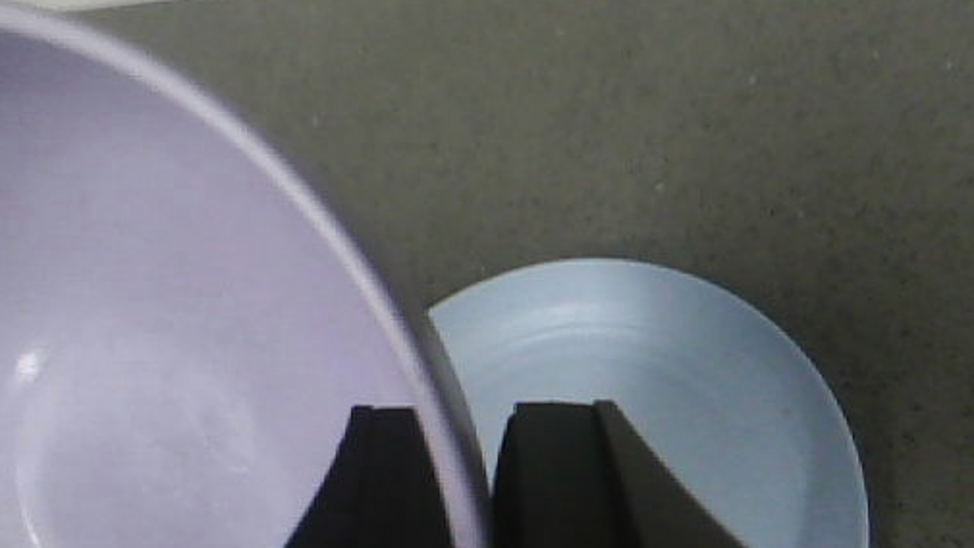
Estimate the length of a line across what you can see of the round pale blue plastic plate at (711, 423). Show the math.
Physical span ≈ 18.7 cm
Opposite edges: (434, 308), (863, 487)
Apparent span = sqrt((863 - 434)^2 + (487 - 308)^2) = 465 px
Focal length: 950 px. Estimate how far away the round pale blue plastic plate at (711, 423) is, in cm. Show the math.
Depth = focal length * physical span / apparent span = 950 * 18.7 / 465 = 38.2 cm
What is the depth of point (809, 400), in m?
0.356
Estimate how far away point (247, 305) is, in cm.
14.7
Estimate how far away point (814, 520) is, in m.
0.339
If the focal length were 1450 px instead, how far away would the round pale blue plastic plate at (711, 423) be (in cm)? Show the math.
Depth = focal length * physical span / apparent span = 1450 * 18.7 / 465 = 58.3 cm
